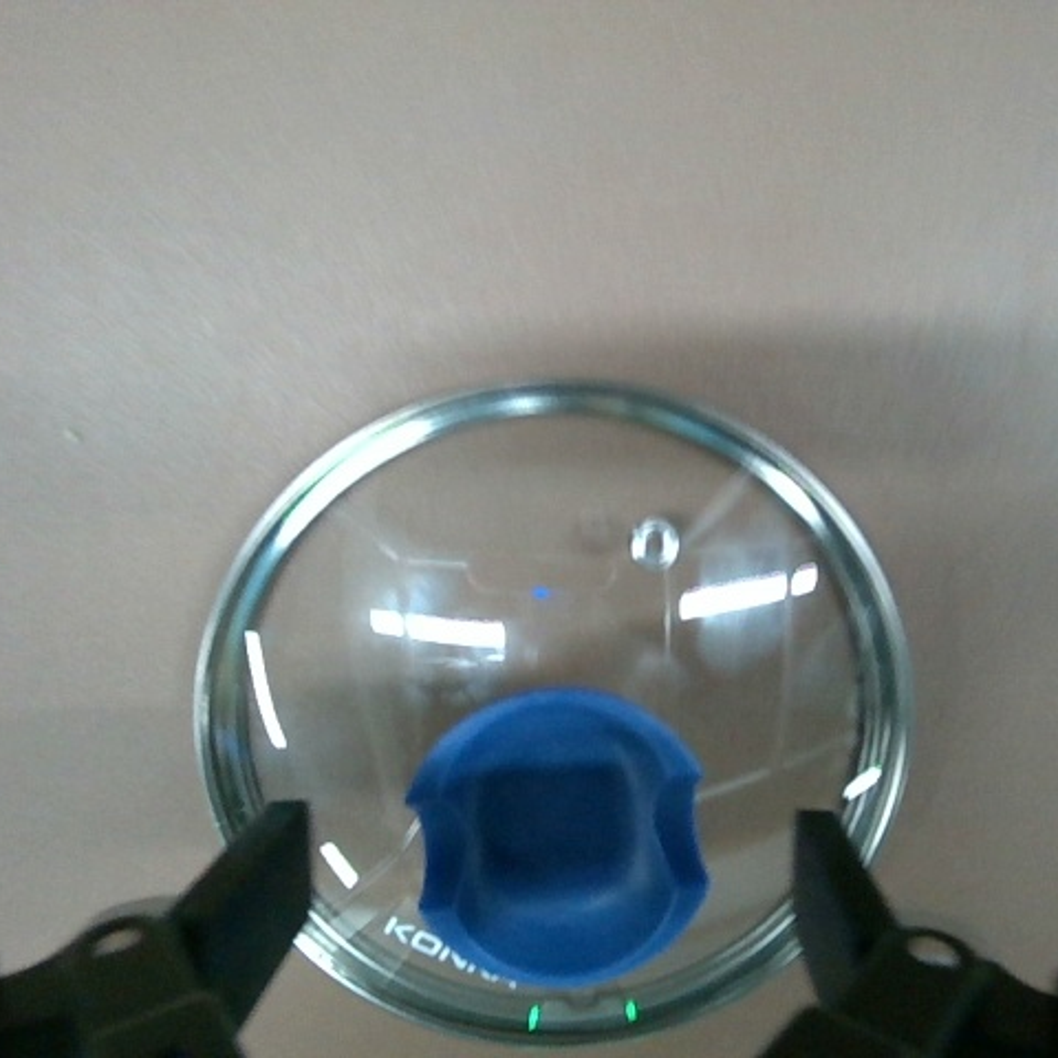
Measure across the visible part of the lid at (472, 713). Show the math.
Physical size ≈ 17.6 cm
Edge pixels: (197, 713), (909, 713)
Size in the image = 909 - 197 = 712 px
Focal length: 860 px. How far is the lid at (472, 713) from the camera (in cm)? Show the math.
Depth = focal length · physical size / size in the image = 860 · 17.6 / 712 = 21.3 cm
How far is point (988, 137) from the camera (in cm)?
19.5
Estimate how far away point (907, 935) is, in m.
0.110
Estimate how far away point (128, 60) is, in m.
0.182
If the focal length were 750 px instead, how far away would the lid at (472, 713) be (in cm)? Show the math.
Depth = focal length · physical size / size in the image = 750 · 17.6 / 712 = 18.5 cm
